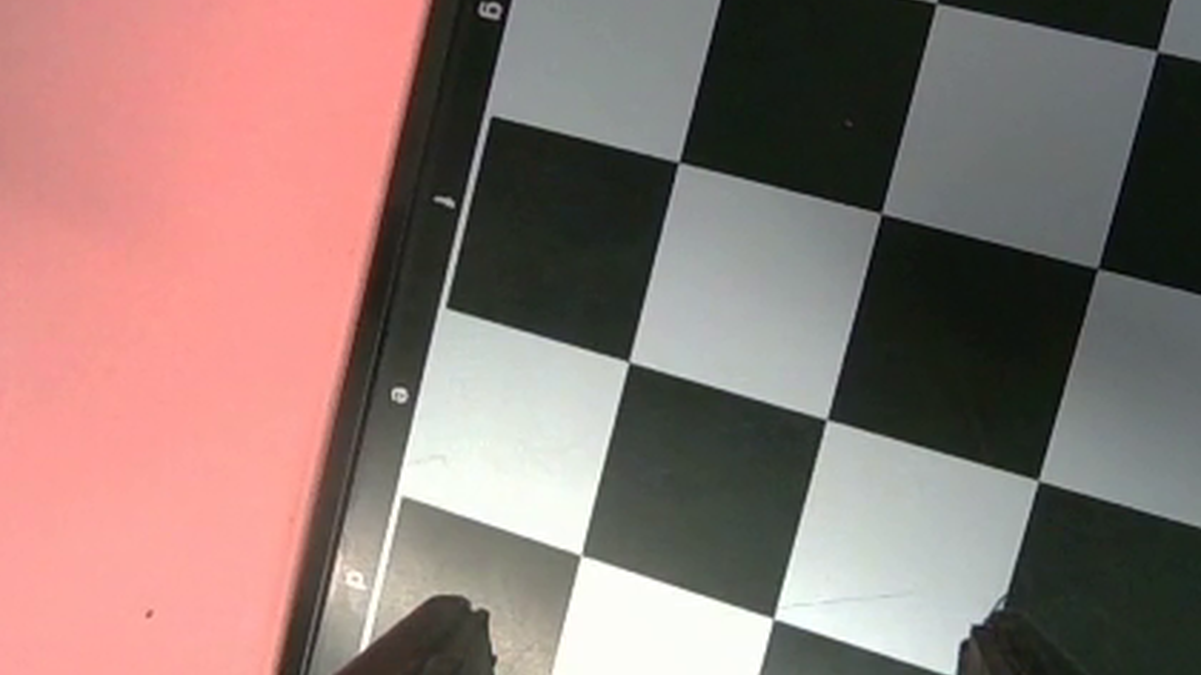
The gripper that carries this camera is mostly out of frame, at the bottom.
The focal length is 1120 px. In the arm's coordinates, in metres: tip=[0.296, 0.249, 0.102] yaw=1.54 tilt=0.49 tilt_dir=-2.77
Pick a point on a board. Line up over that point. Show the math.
Board: pixel (1027, 153)
Spot straight below the gripper: (836, 498)
Error right in the picture ≈ 0.027 m
Error up in the picture ≈ 0.051 m
Picture right, in the arm's axes = (cos(yaw), sin(yaw)) = (cos(1.54), sin(1.54)) = (0.031, 1.000)
Picture up, in the arm's axes = (-sin(yaw), cos(yaw)) = (-1.000, 0.031)
Move = error right * picture right + error up * picture up = 0.027 * (0.031, 1.000) + 0.051 * (-1.000, 0.031) = (-0.050, 0.029) m
Target = tip + move = (0.296, 0.249) + (-0.050, 0.029) = (0.246, 0.278) m
Length of the move = sqrt((-0.050)^2 + 0.029^2) = 0.058 m
Already lined up (within 0.02 m)? 0.058 >= 0.02, so no
